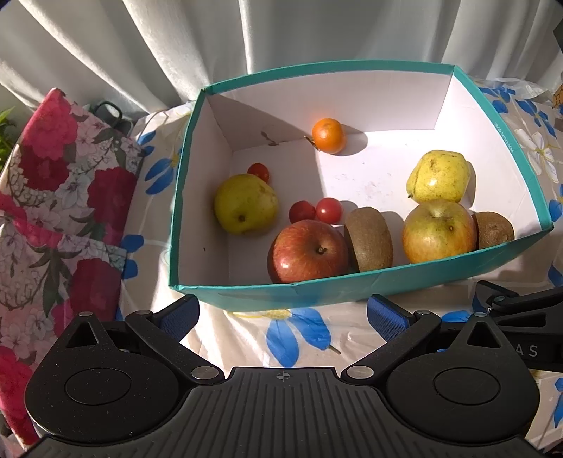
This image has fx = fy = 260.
<question>Is the breadth of the mandarin at 327,135 smaller than 3 in? Reply YES or NO.</question>
<answer>YES</answer>
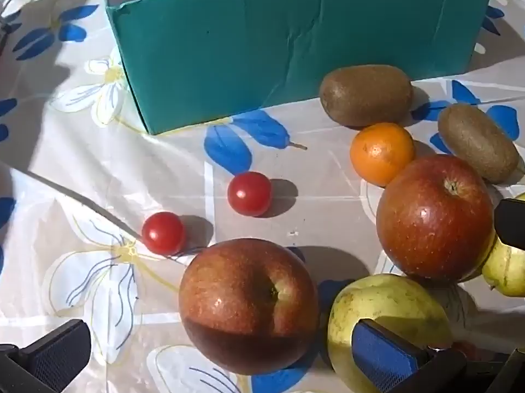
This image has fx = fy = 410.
<question>Is the breadth of the red apple at 249,305 smaller than 6 in? Reply YES or NO.</question>
<answer>YES</answer>
